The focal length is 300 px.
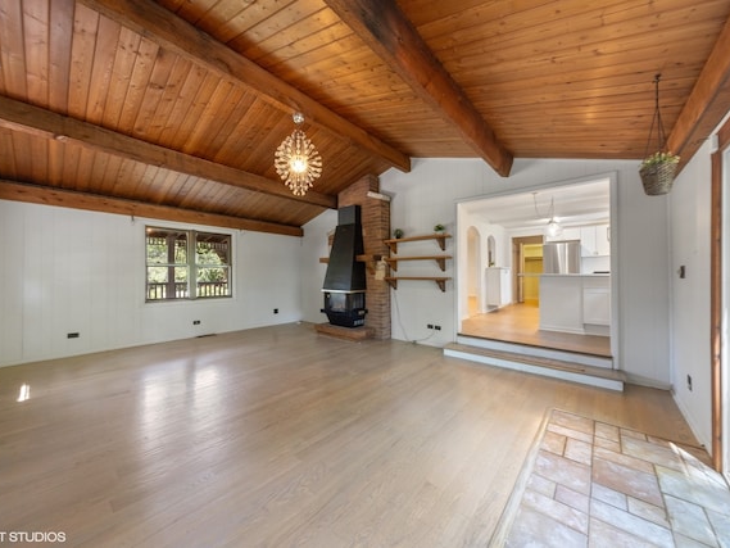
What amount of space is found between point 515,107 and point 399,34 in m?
1.43

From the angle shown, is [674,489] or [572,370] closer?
[674,489]

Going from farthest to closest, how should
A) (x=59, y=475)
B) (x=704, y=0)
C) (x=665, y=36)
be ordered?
1. (x=59, y=475)
2. (x=665, y=36)
3. (x=704, y=0)

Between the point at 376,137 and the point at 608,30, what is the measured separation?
2930 millimetres

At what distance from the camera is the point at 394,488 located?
5.77ft

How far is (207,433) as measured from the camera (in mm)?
2405

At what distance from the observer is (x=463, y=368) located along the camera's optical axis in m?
3.92

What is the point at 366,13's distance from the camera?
1.63 metres

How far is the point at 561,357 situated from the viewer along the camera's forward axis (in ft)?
12.4

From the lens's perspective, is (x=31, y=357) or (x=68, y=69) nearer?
(x=68, y=69)

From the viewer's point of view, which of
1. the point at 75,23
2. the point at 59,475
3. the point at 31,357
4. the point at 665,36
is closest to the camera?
the point at 665,36

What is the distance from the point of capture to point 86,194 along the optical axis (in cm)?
474

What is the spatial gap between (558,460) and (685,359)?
178 cm

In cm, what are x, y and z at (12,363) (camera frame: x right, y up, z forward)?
(-481, -122, 419)

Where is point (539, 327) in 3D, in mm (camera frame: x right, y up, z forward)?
(3193, -978, 5391)

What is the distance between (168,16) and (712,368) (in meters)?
4.37

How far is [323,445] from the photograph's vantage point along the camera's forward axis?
221 cm

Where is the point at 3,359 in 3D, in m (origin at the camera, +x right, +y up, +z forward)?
(-4.86, -1.15, 4.13)

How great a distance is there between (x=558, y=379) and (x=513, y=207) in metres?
3.96

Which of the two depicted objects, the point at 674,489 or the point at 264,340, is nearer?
the point at 674,489

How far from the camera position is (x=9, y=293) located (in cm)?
420

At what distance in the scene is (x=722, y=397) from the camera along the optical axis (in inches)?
71.5

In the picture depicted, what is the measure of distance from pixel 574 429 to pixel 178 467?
2.92 metres
